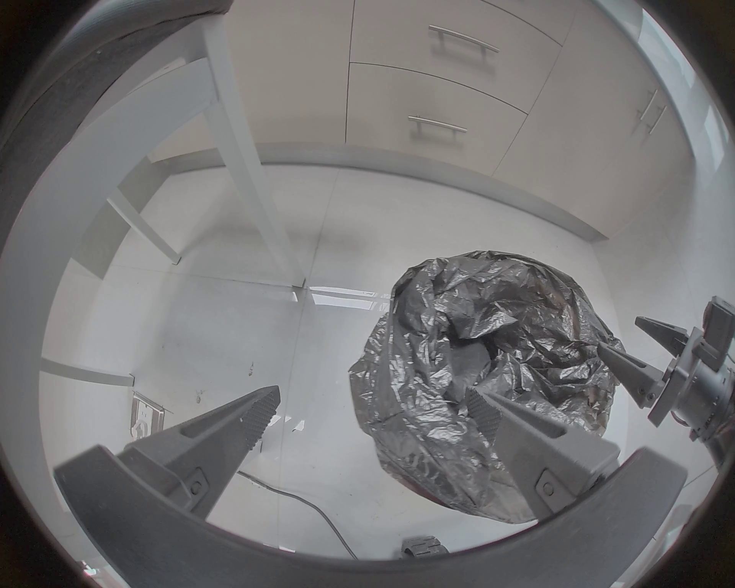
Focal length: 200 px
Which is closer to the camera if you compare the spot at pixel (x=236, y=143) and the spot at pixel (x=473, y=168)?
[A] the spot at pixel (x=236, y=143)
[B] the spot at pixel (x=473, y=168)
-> [A]
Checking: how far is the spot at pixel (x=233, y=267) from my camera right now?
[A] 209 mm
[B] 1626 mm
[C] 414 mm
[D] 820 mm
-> [C]
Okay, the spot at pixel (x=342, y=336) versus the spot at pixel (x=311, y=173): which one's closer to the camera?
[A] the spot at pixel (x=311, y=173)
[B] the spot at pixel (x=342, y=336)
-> [B]
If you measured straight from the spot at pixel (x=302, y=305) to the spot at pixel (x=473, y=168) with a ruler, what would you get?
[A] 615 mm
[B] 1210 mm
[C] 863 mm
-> [A]
